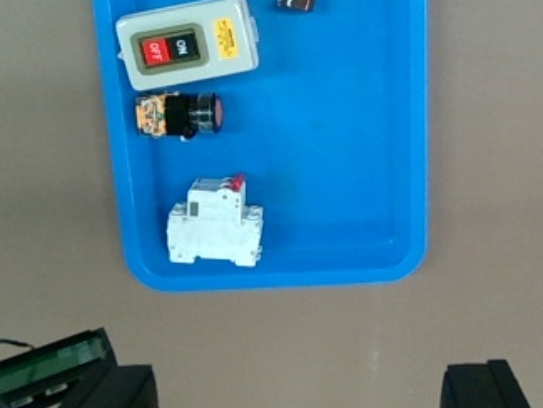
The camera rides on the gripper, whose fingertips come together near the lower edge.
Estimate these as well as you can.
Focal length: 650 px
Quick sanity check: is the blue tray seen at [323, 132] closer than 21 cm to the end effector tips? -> No.
